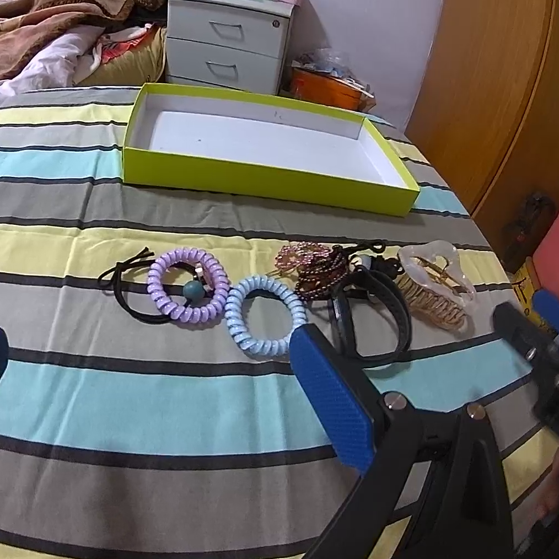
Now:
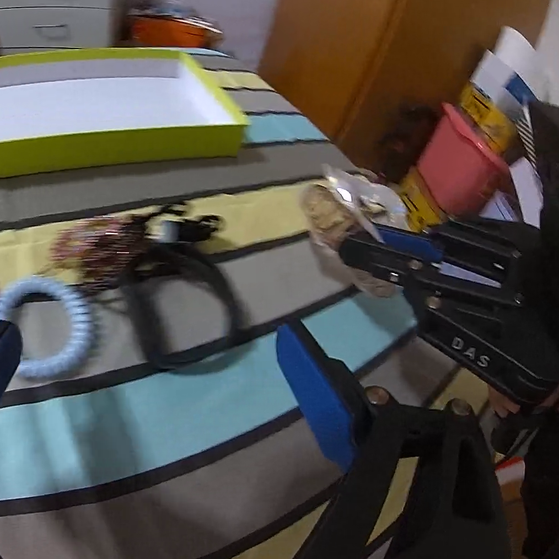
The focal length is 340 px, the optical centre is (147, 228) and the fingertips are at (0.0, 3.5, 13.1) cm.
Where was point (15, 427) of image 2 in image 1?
[234, 392]
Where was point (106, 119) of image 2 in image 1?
[307, 165]
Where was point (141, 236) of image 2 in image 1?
[346, 263]
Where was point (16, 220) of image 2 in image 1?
[242, 229]
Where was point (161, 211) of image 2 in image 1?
[361, 247]
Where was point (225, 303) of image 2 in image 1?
[399, 329]
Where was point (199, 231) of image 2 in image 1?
[388, 270]
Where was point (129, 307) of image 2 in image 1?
[333, 316]
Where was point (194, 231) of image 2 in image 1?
[385, 269]
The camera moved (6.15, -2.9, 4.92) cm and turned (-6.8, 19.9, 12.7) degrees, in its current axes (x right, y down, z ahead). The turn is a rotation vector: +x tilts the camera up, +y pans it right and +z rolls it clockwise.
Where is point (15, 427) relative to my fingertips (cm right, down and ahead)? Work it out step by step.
Match in image 1: (234, 392)
Lens distortion: too large to triangulate
Estimated depth: about 12.6 cm
Right of the camera: about -6.0 cm
Down from the camera: about 9.0 cm
From the fingertips = (right, down, depth) - fingertips = (-6.0, 9.0, 12.6) - (0.0, 3.5, 13.1) = (-6.0, 5.5, -0.5) cm
Between the fingers? no
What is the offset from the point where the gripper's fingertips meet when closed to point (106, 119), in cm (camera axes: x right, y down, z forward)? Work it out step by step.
Match in image 1: (307, 165)
Lens distortion: too large to triangulate
Estimated depth: about 28.1 cm
Right of the camera: about -3.5 cm
Down from the camera: about -9.4 cm
From the fingertips = (right, down, depth) - fingertips = (-3.5, -9.4, 28.1) - (0.0, 3.5, 13.1) = (-3.5, -12.9, 15.0) cm
Between the fingers? no
